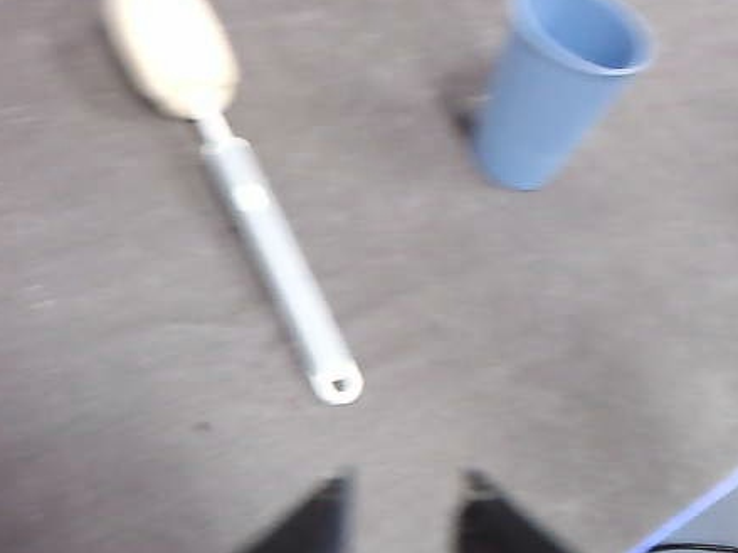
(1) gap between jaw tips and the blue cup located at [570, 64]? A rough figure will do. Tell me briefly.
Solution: 35 cm.
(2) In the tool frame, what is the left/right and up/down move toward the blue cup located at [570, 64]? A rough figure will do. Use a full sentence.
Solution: It's 9 cm to the right and 7 cm up in the gripper's frame.
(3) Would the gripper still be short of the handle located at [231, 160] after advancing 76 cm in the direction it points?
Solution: Nope
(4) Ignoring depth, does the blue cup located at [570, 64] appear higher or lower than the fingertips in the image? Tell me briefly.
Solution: The blue cup located at [570, 64] is higher in the image.
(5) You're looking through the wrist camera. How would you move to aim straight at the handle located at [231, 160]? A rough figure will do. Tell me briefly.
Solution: 10 cm to the left and 2 cm up, roughly.
